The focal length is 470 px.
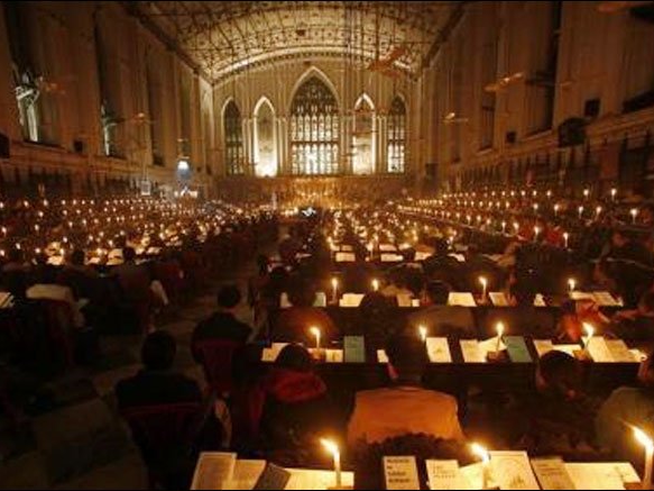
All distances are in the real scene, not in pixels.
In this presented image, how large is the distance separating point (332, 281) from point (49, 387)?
397 centimetres

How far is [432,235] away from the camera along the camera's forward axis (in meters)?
13.4

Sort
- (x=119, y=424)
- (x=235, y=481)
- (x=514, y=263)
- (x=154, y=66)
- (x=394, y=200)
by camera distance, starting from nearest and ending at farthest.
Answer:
(x=235, y=481), (x=119, y=424), (x=514, y=263), (x=154, y=66), (x=394, y=200)

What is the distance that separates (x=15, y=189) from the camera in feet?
47.6

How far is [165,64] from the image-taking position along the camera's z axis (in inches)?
1236

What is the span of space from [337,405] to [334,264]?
446 cm

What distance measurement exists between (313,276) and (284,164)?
37.6 m

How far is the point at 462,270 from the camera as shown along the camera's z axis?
774 centimetres

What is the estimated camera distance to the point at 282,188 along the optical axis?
4052 cm

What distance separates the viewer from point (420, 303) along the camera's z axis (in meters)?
6.19

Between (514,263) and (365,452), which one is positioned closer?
(365,452)

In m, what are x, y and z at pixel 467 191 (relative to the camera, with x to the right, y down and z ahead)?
(7.17, -2.76, 24.44)

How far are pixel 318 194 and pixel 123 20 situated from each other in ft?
64.5

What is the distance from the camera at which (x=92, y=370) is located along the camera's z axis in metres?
6.75

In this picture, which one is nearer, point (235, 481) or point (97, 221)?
point (235, 481)

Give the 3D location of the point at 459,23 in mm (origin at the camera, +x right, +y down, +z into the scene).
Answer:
(7583, -12746, 27372)

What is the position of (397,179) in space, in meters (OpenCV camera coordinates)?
(6.05, -5.69, 40.86)

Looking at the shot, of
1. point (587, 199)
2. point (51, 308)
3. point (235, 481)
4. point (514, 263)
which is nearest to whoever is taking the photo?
point (235, 481)

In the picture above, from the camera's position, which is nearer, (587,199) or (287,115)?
(587,199)

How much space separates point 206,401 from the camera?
4.75 metres

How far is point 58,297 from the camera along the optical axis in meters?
6.58

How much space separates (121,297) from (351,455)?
656 centimetres

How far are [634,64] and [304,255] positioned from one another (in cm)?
967
